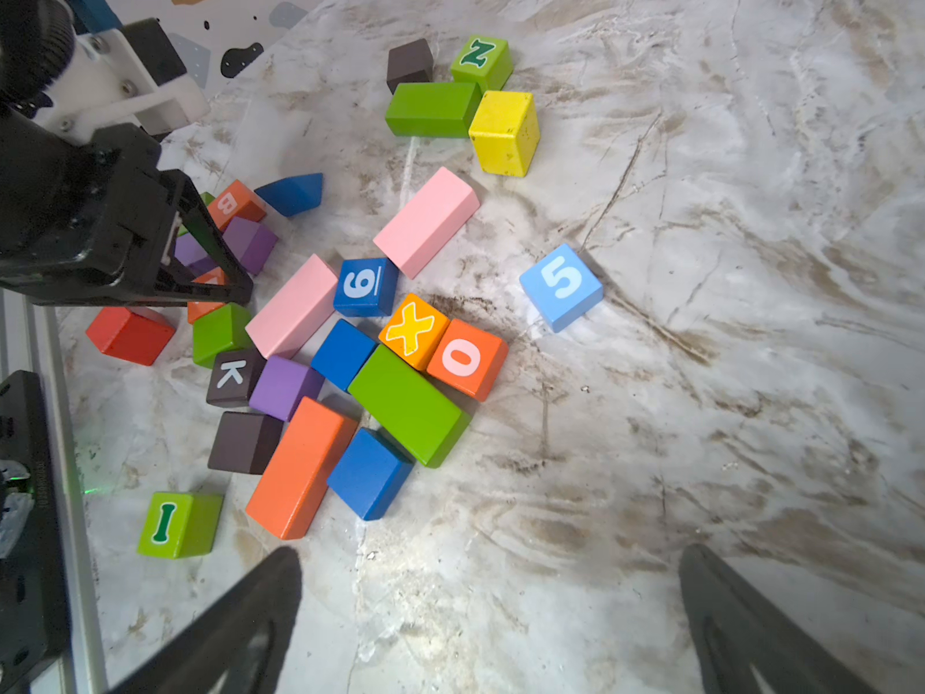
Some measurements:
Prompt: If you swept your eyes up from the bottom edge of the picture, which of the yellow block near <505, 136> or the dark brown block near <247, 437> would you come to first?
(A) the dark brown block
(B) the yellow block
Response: (A) the dark brown block

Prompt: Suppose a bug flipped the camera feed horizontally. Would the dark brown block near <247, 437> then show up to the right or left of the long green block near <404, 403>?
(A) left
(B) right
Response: (B) right

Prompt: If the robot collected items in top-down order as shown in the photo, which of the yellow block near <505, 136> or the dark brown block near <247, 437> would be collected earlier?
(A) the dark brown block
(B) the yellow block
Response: (B) the yellow block

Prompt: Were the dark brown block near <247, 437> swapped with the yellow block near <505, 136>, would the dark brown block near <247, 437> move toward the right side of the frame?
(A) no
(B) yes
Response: (B) yes

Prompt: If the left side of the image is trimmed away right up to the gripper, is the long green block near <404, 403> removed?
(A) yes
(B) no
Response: (A) yes

